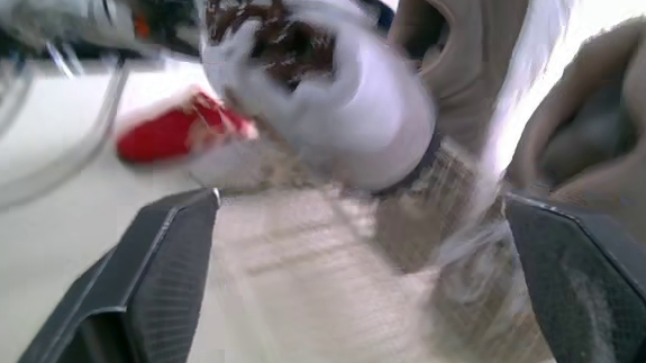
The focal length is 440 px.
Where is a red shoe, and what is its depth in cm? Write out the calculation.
Position in the image: (199, 125)
Edges: (175, 106), (190, 154)
Size in the image = sqrt((190 - 175)^2 + (154 - 106)^2) = 50 px
Physical size: about 5.9 cm
Depth = focal length * physical size / size in the image = 440 * 5.9 / 50 = 51.9 cm
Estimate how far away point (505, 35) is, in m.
0.266
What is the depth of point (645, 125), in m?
0.176
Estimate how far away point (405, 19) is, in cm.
27.5
